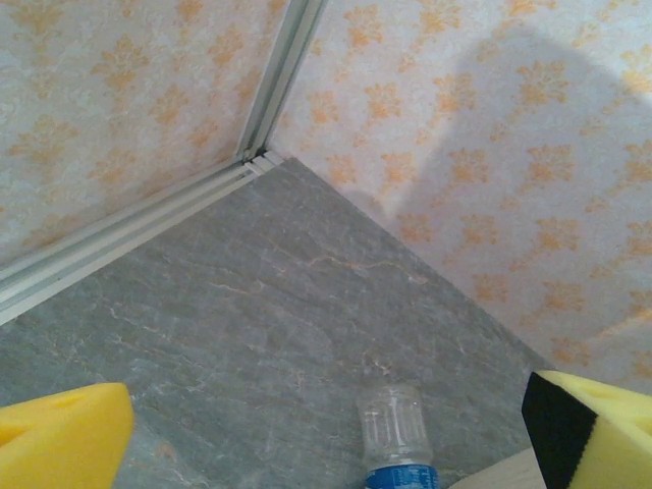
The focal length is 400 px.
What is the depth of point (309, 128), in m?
0.62
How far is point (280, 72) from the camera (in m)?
0.56
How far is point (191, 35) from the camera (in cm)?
40.3
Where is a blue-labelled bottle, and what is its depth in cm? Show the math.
Position in the image: (397, 445)
Edge pixels: (363, 441), (426, 435)
Size in pixels = √((426 − 363)² + (441 − 435)²) = 63 px
True size ≈ 5.7 cm
Distance = focal length × true size / size in pixels = 400 × 5.7 / 63 = 36.2 cm
